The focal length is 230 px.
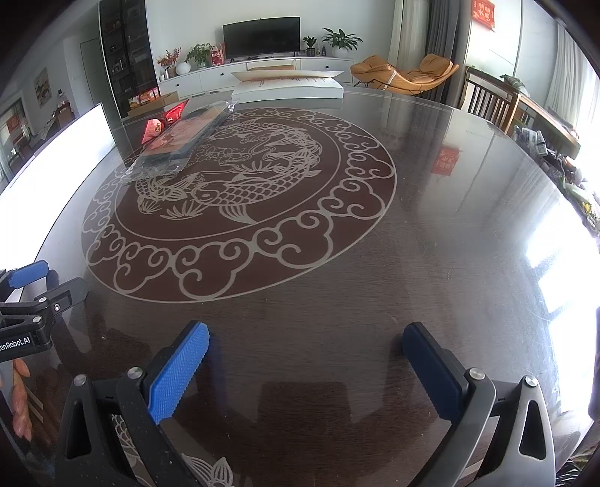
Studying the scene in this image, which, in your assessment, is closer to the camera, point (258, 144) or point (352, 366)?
point (352, 366)

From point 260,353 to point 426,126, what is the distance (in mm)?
395

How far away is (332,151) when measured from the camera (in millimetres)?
221

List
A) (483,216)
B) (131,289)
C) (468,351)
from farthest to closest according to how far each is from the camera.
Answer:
(483,216) → (131,289) → (468,351)

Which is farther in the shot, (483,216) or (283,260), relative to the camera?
(483,216)

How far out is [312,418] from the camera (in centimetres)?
9.0

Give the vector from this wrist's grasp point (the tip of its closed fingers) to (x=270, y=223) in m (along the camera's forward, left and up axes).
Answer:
(0.031, 0.024, 0.060)

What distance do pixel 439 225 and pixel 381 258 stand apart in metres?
0.067

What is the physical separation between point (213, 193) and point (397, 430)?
0.693ft

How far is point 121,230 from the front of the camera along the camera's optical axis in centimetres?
16.1

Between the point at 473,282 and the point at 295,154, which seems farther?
the point at 295,154

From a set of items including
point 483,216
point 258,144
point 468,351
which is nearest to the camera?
point 468,351

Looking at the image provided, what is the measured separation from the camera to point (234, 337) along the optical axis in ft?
0.372

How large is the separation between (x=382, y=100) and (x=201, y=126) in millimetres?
341

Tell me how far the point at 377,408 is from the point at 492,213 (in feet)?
0.702

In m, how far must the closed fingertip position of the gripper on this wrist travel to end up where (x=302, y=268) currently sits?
0.031

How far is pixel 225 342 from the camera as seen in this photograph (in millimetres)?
111

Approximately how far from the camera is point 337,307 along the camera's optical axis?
0.124m

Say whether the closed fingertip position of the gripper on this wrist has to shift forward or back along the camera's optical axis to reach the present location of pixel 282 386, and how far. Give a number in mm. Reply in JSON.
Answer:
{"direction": "back", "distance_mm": 30}

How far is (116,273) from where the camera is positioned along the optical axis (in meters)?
0.135

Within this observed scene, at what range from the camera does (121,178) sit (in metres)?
0.217

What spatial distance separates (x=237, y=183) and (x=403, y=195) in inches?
5.70

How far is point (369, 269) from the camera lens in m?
0.138

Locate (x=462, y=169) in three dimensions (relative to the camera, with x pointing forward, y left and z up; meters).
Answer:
(0.219, -0.194, 0.107)

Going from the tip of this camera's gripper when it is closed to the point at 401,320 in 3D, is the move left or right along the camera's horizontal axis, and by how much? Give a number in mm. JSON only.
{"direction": "right", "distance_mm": 53}

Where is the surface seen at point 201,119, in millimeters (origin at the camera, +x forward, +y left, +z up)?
(270, 149, 202)

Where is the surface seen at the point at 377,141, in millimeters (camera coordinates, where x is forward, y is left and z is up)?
(243, -88, 140)
